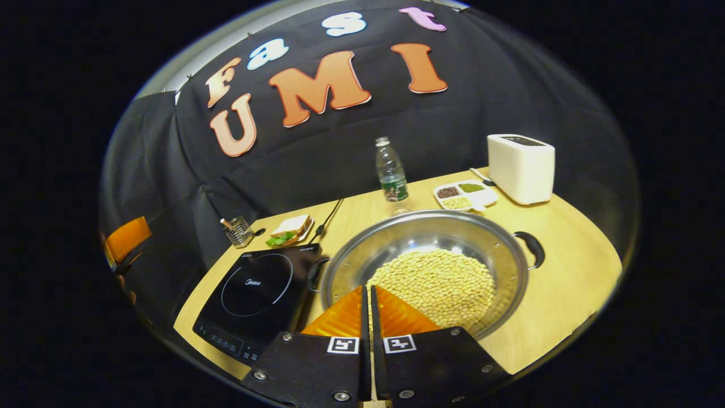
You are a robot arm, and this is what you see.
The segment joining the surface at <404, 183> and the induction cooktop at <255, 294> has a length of 16.6 in.
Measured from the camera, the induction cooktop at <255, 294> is 9.9 in away.
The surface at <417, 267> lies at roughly 10.5 in from the camera.
